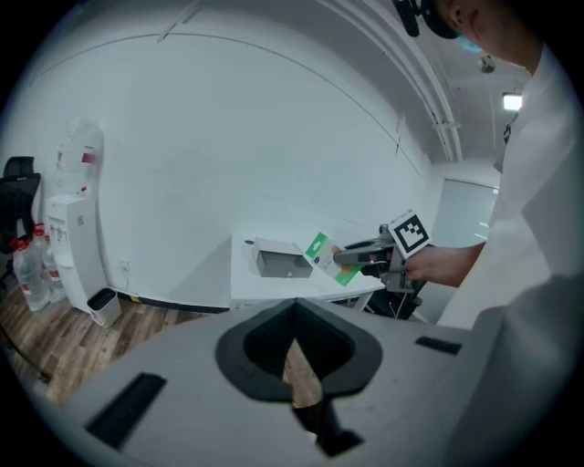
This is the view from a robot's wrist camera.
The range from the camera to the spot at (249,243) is 0.815 m.
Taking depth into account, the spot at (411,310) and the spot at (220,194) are 1.882 m apart.
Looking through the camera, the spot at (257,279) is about 0.499 m away.
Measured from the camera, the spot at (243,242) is 0.796 m away.
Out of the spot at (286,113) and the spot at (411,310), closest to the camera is the spot at (286,113).
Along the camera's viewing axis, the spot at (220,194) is 0.782 m out.
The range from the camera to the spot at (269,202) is 0.920 m.
